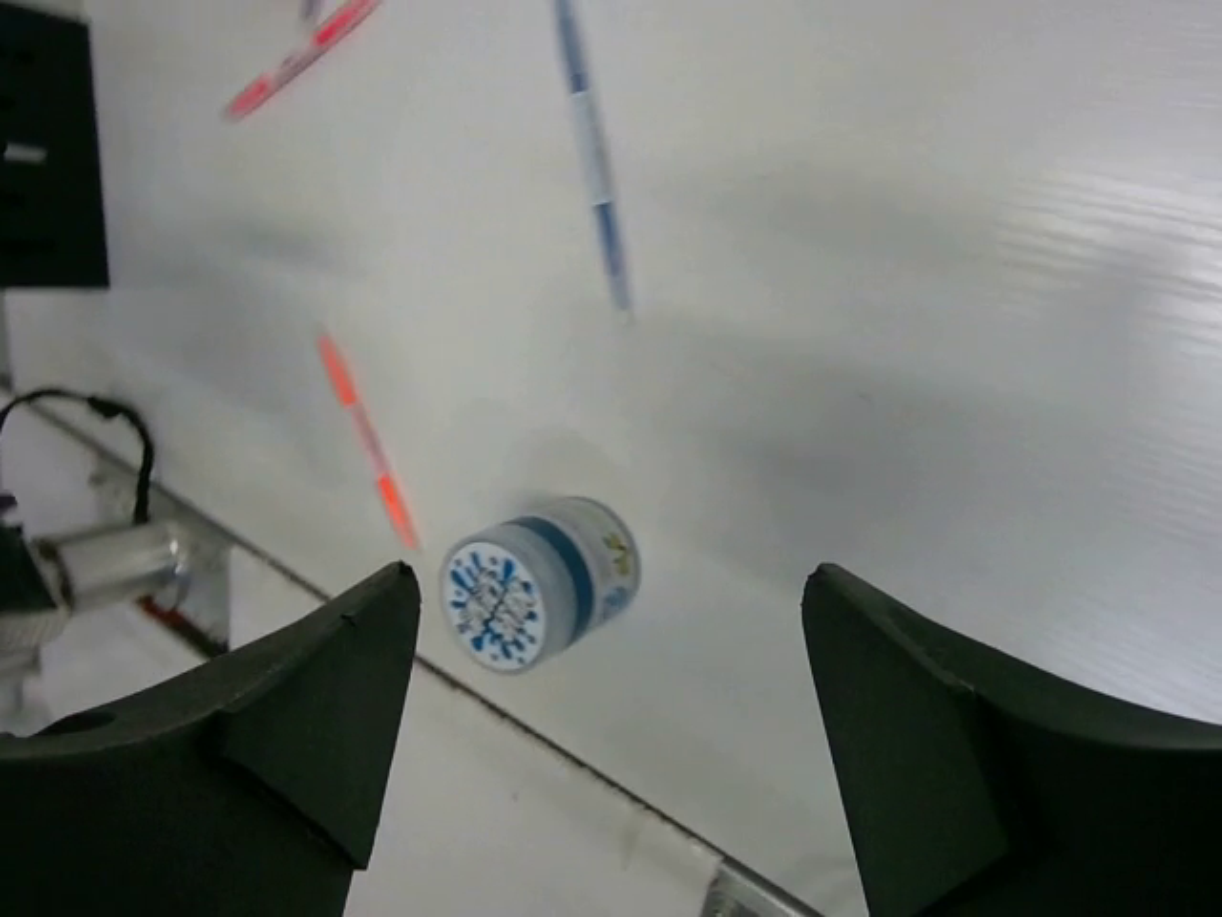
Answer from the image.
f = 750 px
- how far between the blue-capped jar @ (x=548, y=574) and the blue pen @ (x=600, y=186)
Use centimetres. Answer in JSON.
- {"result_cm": 17.1}
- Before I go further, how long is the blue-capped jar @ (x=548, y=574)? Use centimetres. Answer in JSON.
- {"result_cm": 9.2}
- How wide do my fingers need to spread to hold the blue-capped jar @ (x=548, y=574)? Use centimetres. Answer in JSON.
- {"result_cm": 6.0}
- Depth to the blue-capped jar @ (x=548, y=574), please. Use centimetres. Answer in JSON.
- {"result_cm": 31.4}
